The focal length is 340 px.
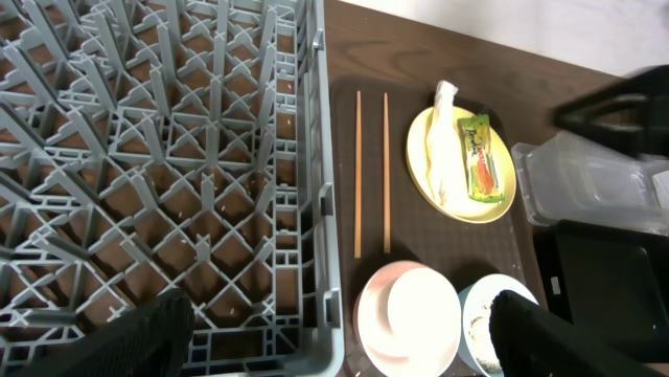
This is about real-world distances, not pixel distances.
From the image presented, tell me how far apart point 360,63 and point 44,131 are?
398mm

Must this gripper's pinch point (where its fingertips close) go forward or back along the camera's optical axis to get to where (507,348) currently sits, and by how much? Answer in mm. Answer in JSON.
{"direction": "back", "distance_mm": 25}

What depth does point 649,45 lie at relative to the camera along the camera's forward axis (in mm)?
674

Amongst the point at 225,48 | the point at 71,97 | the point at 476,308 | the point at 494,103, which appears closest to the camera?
the point at 476,308

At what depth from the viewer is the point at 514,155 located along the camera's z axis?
21.58 inches

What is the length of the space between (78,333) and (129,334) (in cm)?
29.1

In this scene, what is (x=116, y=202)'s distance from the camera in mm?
336

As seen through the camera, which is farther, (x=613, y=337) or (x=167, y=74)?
(x=613, y=337)

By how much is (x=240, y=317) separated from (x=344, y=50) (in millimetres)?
399

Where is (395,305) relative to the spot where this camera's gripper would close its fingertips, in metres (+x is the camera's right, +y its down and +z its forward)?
(0.058, 0.079, 0.234)

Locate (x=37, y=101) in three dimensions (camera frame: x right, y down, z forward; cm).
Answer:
(-30.0, -8.8, 33.5)

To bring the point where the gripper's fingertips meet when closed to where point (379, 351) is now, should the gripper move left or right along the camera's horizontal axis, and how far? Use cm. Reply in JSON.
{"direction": "right", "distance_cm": 4.3}

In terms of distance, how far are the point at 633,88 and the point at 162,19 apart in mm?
484

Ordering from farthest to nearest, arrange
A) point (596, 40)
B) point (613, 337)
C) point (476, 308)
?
point (596, 40), point (613, 337), point (476, 308)

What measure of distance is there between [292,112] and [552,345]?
1.312ft

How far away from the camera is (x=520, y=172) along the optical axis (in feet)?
1.768

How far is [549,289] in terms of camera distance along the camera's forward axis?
0.464 metres

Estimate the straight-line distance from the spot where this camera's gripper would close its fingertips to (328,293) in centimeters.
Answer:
19.9

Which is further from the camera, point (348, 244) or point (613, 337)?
point (613, 337)

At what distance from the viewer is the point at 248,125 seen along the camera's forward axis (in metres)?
0.403

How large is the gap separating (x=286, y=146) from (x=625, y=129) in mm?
317

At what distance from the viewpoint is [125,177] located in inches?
13.17

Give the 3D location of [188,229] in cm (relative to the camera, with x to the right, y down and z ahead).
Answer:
(-15.2, 4.2, 34.6)

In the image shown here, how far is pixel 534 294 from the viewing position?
465mm

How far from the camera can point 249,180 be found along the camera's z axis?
15.11 inches

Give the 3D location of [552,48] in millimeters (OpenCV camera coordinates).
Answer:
(432, -281, 674)

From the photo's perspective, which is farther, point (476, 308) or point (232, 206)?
point (232, 206)
